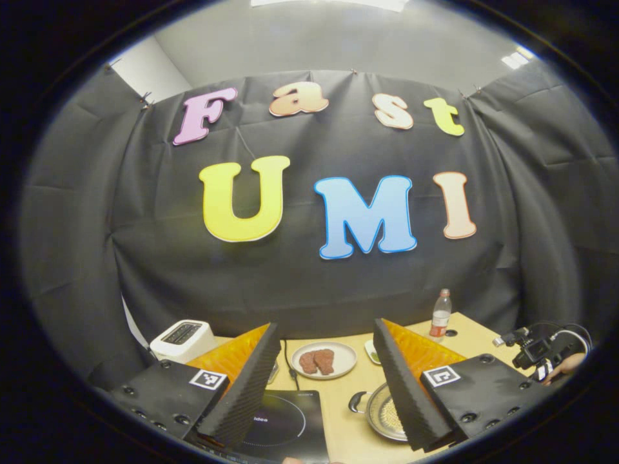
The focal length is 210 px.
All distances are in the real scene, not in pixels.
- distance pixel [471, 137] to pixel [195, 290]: 1611 millimeters.
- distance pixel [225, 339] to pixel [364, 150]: 1053 millimeters.
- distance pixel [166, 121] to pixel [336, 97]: 906 millimeters.
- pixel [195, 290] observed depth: 699 millimeters.
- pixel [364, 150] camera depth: 751 millimeters.
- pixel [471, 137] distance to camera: 769 millimeters.
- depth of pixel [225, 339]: 703 millimeters.
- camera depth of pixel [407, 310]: 721 millimeters.
